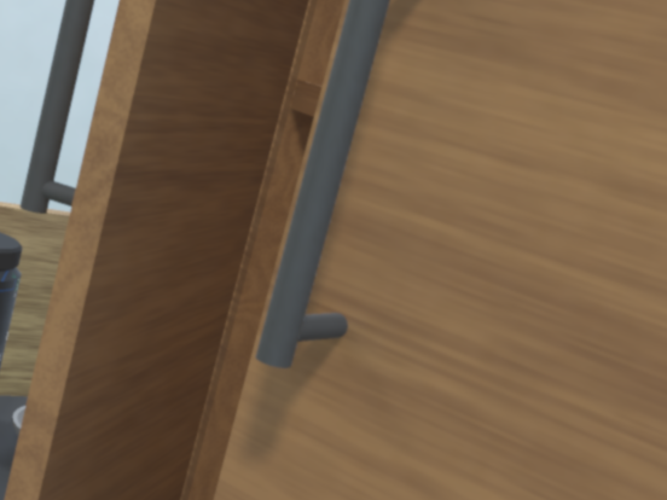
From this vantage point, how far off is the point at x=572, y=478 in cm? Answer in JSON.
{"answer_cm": 31.8}
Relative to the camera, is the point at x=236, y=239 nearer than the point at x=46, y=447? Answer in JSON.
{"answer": false}
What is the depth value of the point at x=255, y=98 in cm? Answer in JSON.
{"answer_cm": 55.6}
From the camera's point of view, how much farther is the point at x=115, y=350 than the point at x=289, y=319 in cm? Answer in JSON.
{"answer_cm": 14.7}
